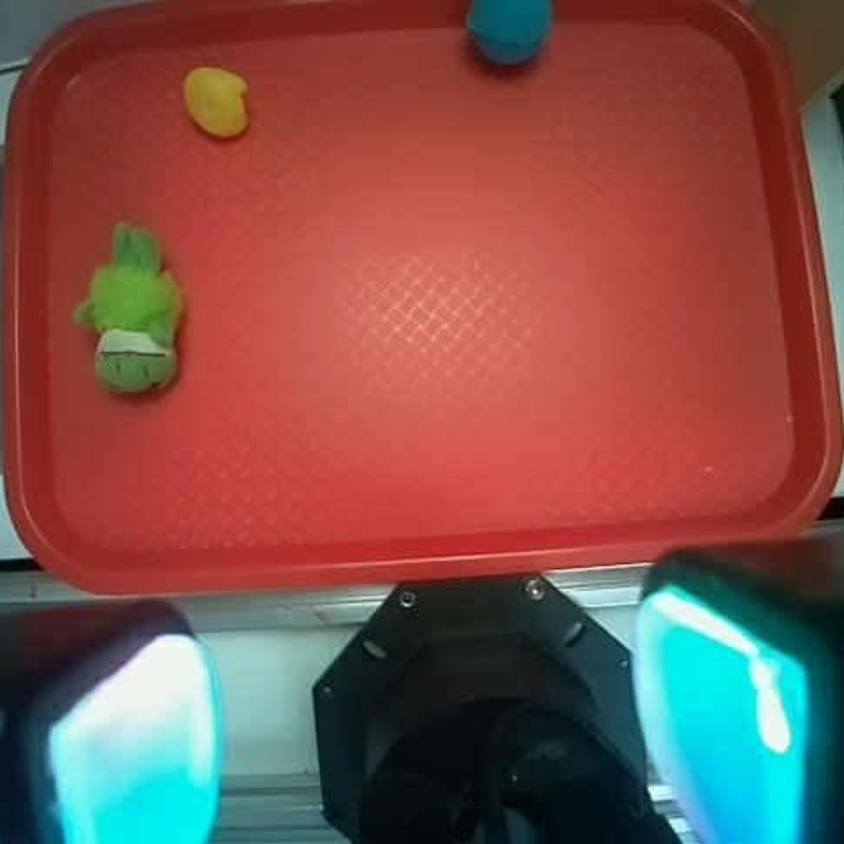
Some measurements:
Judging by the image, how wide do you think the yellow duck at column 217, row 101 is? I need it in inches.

Around 1.2 in across.

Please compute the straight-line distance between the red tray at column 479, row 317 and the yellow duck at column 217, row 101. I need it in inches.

Around 6.5 in.

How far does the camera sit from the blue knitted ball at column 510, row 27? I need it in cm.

The camera is 26.7 cm from the blue knitted ball at column 510, row 27.

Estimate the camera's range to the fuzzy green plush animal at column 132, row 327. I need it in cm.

25.5 cm from the camera.

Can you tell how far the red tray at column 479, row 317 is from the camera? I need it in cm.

Around 28.8 cm.

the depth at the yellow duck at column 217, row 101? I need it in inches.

It's roughly 10.8 in from the lens.

